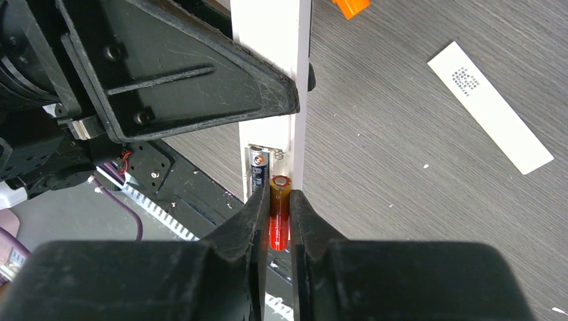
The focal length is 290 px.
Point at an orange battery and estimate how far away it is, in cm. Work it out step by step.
Pixel: (280, 183)
Edge pixels: (279, 250), (280, 175)
Size in pixels = √((280 - 279)² + (250 - 175)²) = 75 px
Real size ≈ 4.0 cm
Depth = focal length × real size / size in pixels = 290 × 4.0 / 75 = 15.5 cm
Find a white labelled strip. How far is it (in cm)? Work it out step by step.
Pixel: (452, 66)
Edge pixels: (441, 52), (539, 167)
Size in pixels = √((539 - 441)² + (167 - 52)²) = 151 px
Real size ≈ 15.1 cm
Depth = focal length × real size / size in pixels = 290 × 15.1 / 151 = 29.0 cm
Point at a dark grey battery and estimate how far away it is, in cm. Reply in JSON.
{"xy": [259, 156], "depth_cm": 14.8}
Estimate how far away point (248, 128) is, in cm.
14.2
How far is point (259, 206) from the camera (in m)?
0.113
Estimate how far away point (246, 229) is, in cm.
9.0
